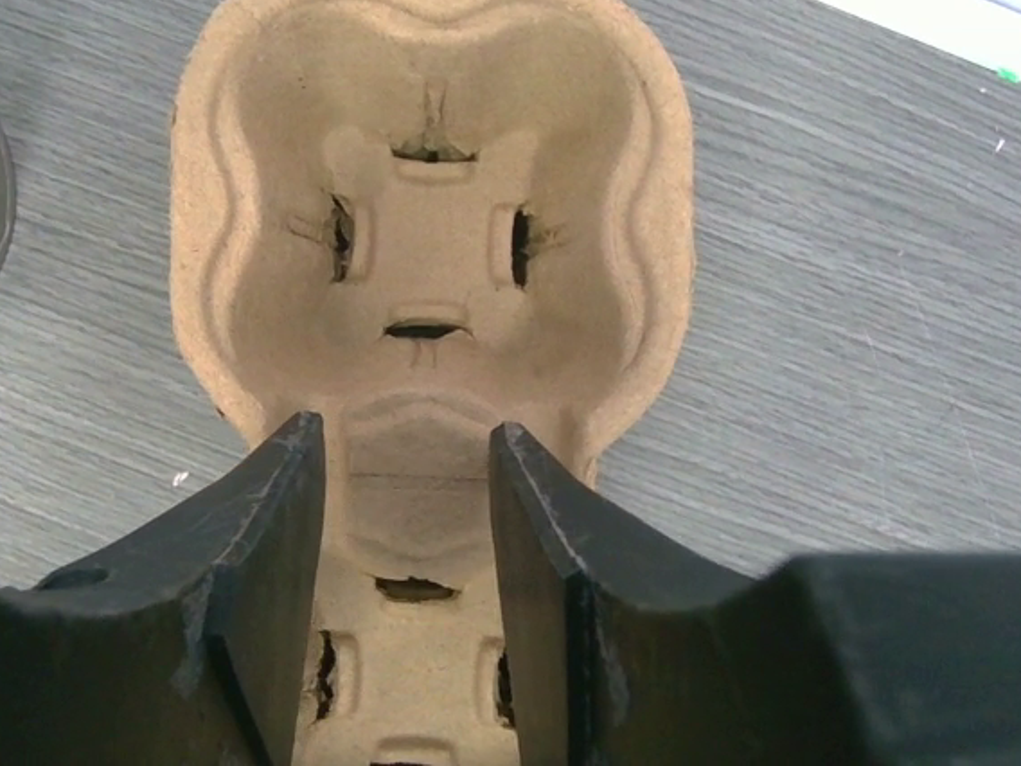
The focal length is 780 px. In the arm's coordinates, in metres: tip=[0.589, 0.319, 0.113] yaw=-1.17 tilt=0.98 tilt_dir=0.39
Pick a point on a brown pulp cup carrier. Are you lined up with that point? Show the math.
Brown pulp cup carrier: at (432, 137)
Going straight down, the gripper lands at: (404, 438)
Offset right in the picture: about 0.007 m
Offset up in the picture: about 0.074 m
Picture right, in the arm's axes = (cos(yaw), sin(yaw)) = (cos(-1.17), sin(-1.17)) = (0.390, -0.921)
Picture up, in the arm's axes = (-sin(yaw), cos(yaw)) = (0.921, 0.390)
Move = offset right * picture right + offset up * picture up = 0.007 * (0.390, -0.921) + 0.074 * (0.921, 0.390) = (0.071, 0.022) m
Goal = tip + move = (0.589, 0.319) + (0.071, 0.022) = (0.660, 0.341) m
Length of the move = sqrt(0.071^2 + 0.022^2) = 0.074 m
Lined up (within 0.02 m)? 0.074 >= 0.02, so no
